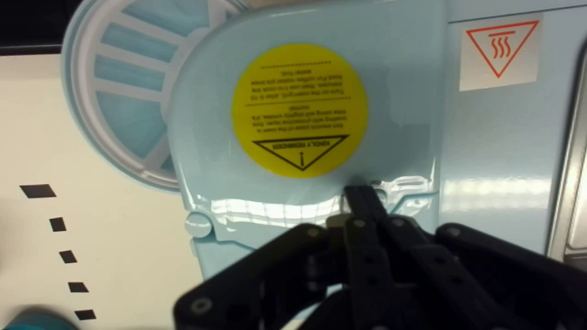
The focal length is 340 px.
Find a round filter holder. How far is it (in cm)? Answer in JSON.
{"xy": [129, 68], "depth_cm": 18.9}
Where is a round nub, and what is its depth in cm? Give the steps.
Position in the image: (198, 224)
Endpoints: (188, 215), (208, 235)
Span in the image = √((208 − 188)² + (235 − 215)²) = 28 px
Actual span ≈ 1.6 cm
Depth = focal length × actual span / span in the image = 340 × 1.6 / 28 = 19.4 cm
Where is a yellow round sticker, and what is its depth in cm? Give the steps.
Position in the image: (300, 110)
Endpoints: (231, 111), (368, 111)
Span in the image = 368 − 231 = 137 px
Actual span ≈ 6.8 cm
Depth = focal length × actual span / span in the image = 340 × 6.8 / 137 = 16.9 cm
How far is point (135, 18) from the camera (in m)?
0.173
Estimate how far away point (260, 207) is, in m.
0.190
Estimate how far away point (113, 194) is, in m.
0.428
